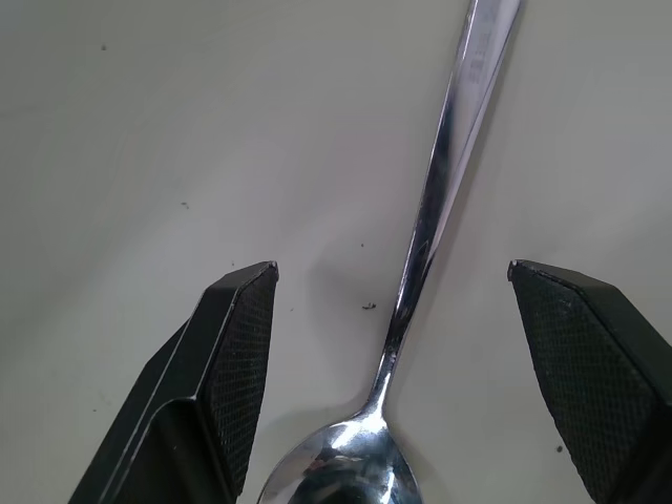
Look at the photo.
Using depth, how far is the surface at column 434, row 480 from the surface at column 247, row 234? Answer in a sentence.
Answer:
I get 8.0 centimeters.
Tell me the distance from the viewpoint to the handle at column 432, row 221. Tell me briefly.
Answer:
10.7 centimeters.
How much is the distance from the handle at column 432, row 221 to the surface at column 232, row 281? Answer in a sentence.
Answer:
I get 5.4 centimeters.
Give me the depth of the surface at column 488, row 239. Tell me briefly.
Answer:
10.5 centimeters from the camera.
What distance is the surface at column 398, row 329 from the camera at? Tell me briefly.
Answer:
10.8 centimeters.
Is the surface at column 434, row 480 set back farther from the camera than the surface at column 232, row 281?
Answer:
Yes
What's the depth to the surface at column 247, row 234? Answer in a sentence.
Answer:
The camera is 11.5 centimeters from the surface at column 247, row 234.
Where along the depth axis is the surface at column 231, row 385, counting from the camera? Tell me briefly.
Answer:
Somewhere near 6.7 centimeters.
